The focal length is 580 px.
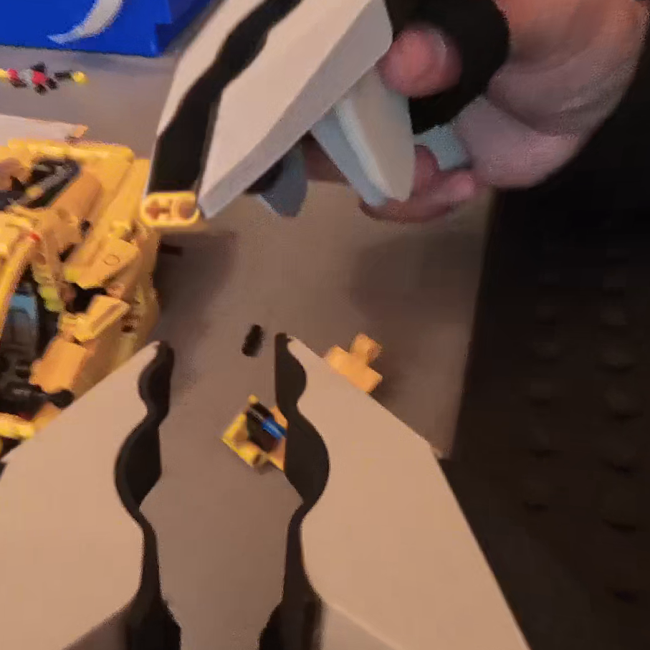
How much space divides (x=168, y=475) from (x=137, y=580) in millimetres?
150

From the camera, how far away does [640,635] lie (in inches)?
6.39

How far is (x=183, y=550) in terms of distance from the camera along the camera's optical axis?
0.19m

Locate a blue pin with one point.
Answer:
[272,427]

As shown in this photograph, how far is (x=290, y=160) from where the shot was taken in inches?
8.04

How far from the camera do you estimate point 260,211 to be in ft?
1.10

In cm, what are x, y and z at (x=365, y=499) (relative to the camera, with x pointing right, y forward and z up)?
(0.5, 8.7, -2.7)

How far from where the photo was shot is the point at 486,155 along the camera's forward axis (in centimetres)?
24.8

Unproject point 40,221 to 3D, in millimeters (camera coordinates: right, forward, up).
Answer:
(-111, 215, 40)

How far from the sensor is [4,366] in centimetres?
19.9

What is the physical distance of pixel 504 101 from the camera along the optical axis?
22.6 centimetres

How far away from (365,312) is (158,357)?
16.9 centimetres

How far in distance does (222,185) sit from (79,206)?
0.13 meters

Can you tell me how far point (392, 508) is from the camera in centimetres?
8.5
